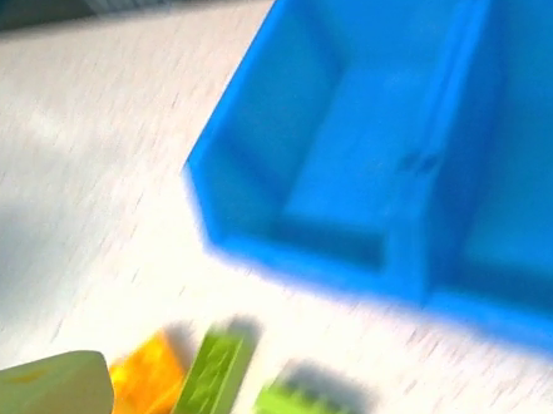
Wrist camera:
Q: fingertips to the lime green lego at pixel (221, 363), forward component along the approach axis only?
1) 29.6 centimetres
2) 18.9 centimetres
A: 2)
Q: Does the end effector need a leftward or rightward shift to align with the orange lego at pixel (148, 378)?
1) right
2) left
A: 2)
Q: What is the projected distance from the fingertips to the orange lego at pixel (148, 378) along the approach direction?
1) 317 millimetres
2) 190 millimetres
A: 2)
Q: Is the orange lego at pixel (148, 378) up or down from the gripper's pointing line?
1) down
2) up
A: 1)
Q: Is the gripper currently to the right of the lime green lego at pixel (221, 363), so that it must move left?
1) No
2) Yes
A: 2)
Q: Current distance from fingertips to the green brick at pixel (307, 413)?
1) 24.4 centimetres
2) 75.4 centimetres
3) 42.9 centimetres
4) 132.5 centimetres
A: 1)
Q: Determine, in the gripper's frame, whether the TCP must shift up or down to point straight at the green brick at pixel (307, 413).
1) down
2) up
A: 1)
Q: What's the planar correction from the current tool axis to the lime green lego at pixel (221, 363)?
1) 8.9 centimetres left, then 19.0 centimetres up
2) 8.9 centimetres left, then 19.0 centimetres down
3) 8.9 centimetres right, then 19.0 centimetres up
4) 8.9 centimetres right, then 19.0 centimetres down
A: 2)
